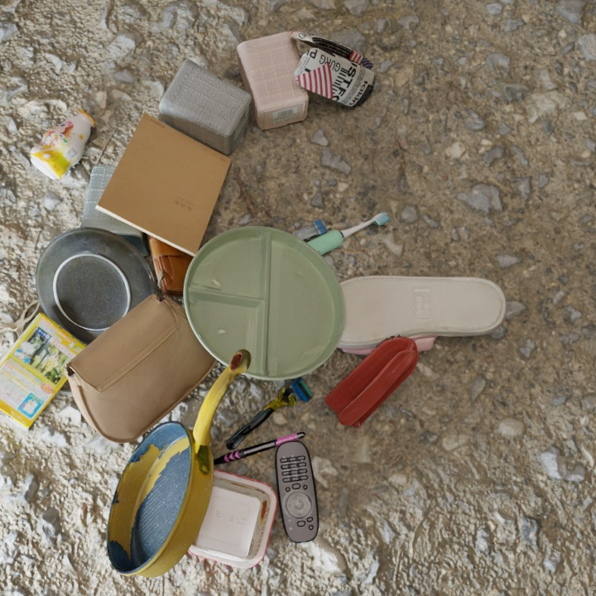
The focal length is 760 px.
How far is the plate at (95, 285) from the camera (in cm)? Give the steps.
Opposite edges: (43, 312), (131, 243)
True size ≈ 15.7 cm
Size in pixels = sqrt((131 - 43)^2 + (312 - 243)^2) = 112 px
Depth = focal length * true size / size in pixels = 760 * 15.7 / 112 = 106.5 cm
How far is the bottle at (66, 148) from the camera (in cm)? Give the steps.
Opposite edges: (88, 114), (41, 171)
True size ≈ 11.2 cm
Size in pixels = sqrt((88 - 41)^2 + (171 - 114)^2) = 74 px
Depth = focal length * true size / size in pixels = 760 * 11.2 / 74 = 115.0 cm
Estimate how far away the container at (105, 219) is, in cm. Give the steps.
Opposite edges: (105, 164), (146, 257)
True size ≈ 14.8 cm
Size in pixels = sqrt((146 - 105)^2 + (257 - 164)^2) = 102 px
Depth = focal length * true size / size in pixels = 760 * 14.8 / 102 = 110.3 cm
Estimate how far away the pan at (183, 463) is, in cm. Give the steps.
Opposite edges: (236, 352), (162, 574)
True size ≈ 28.6 cm
Size in pixels = sqrt((236 - 162)^2 + (574 - 352)^2) = 234 px
Depth = focal length * true size / size in pixels = 760 * 28.6 / 234 = 92.9 cm
